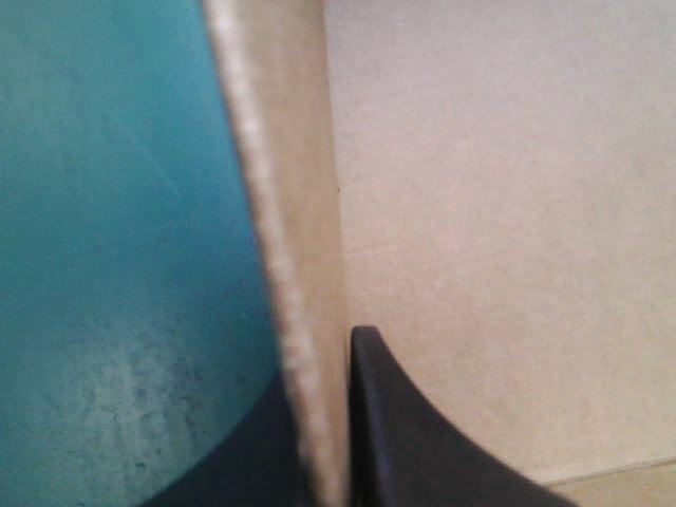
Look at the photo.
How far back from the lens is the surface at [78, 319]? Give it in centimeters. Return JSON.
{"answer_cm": 22.4}
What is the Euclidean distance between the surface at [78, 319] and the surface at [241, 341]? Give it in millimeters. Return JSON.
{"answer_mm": 70}
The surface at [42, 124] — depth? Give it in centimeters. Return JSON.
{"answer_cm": 23.0}
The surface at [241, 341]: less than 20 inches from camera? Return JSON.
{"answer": true}
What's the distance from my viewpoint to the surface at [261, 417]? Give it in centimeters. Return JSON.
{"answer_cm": 8.0}
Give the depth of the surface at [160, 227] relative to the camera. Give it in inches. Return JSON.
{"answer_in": 8.8}
